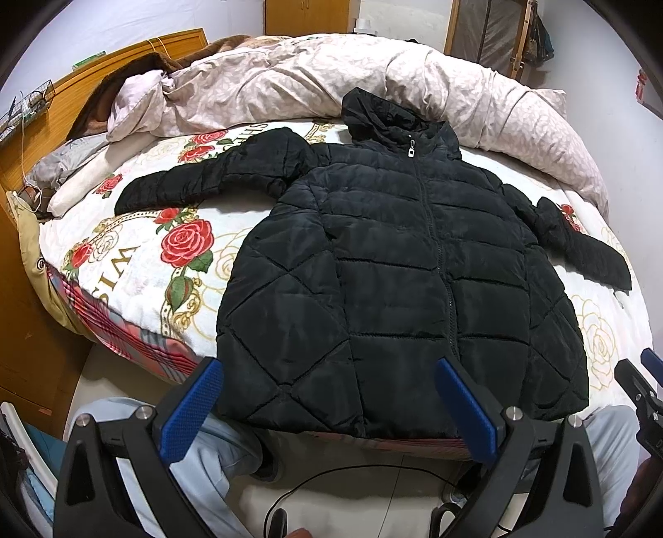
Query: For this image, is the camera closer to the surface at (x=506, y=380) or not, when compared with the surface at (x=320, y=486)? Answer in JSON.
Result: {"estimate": true}
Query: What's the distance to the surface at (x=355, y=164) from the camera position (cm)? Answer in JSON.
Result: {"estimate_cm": 41.1}
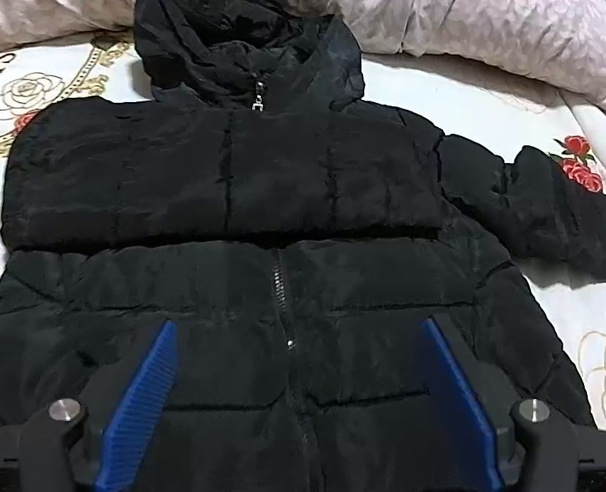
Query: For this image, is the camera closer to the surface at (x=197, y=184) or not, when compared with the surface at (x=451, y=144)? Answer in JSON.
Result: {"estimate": true}
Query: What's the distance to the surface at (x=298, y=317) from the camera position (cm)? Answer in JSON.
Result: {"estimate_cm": 32.3}
